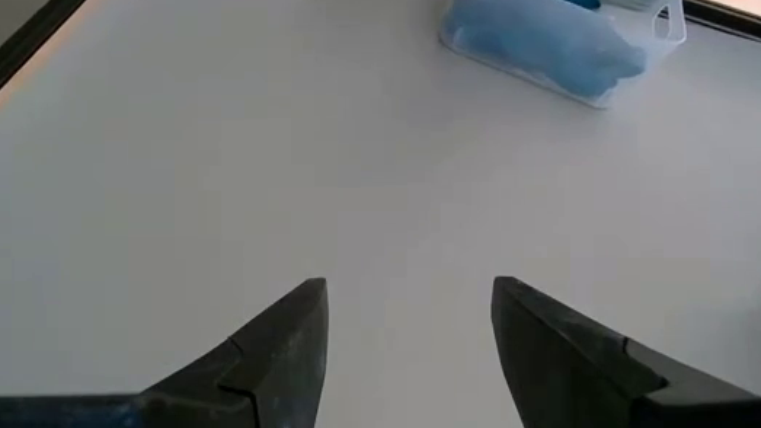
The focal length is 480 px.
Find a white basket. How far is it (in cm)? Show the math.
Location: (582, 50)
Opposite edges: (441, 26), (684, 38)
Apparent span = √((684 - 441)² + (38 - 26)²) = 243 px
True span ≈ 19.6 cm
Distance from the camera = focal length · true span / apparent span = 480 · 19.6 / 243 = 38.7 cm
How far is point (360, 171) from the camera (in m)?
0.339
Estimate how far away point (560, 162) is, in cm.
38.8
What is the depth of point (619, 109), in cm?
44.4
